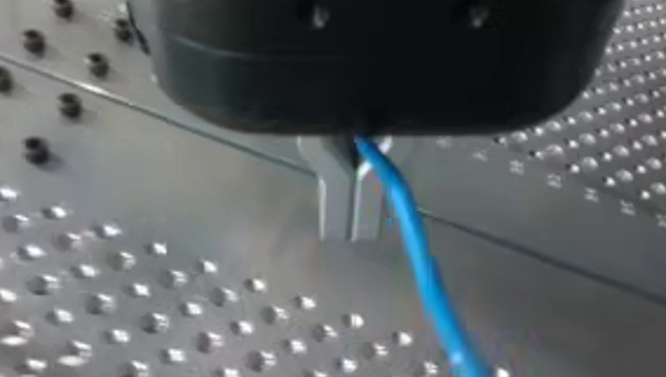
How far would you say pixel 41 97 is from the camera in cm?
29.9

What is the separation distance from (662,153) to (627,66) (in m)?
0.080

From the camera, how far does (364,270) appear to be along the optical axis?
294mm

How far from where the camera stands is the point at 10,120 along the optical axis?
28.6 cm

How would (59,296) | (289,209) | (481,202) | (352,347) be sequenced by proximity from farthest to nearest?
(481,202)
(289,209)
(352,347)
(59,296)

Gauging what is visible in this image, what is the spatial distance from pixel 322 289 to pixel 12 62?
0.170 metres

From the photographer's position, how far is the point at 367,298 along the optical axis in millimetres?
285

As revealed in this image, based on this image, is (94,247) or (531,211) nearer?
(94,247)

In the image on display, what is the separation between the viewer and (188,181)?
29.5 centimetres

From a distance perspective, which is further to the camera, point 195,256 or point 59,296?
point 195,256

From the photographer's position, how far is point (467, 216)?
33.4 centimetres

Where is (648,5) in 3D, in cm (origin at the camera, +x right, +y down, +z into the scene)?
(23.4, -13.6, 54.5)

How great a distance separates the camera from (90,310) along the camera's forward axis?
9.58 inches

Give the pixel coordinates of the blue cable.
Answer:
(435, 296)

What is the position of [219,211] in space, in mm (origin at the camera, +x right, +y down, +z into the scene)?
(-46, 10, 289)

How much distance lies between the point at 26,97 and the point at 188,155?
73mm

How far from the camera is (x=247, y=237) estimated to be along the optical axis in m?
0.286

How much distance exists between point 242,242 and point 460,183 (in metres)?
0.119
